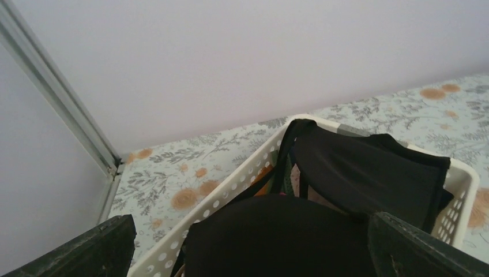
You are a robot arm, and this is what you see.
If the black padded garment near 371,175 swapped spots with whatever lies at the centre of the frame, would the black padded garment near 371,175 head right or left?
Answer:
left
From the middle of the image, which direction, right or left, should a sideways sweep go so that it reaches the border having never met the basket near 155,262?
Answer:
right
Which direction, left or right, would a camera pan that heads toward the basket near 155,262?
Answer:
left
